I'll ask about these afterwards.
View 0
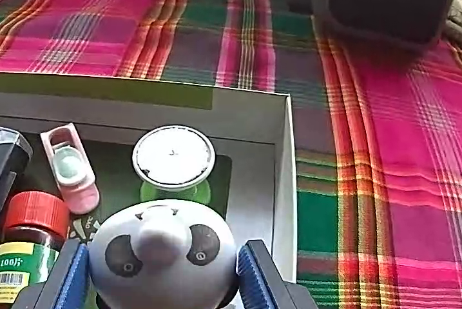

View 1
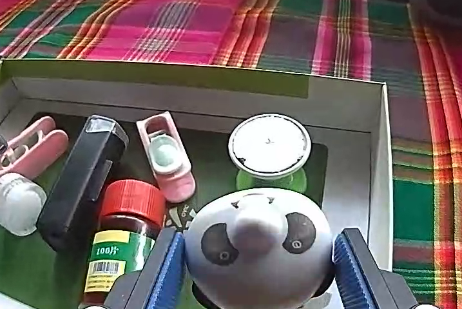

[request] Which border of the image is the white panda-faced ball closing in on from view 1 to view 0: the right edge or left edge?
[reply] left edge
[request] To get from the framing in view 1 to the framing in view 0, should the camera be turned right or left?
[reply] right
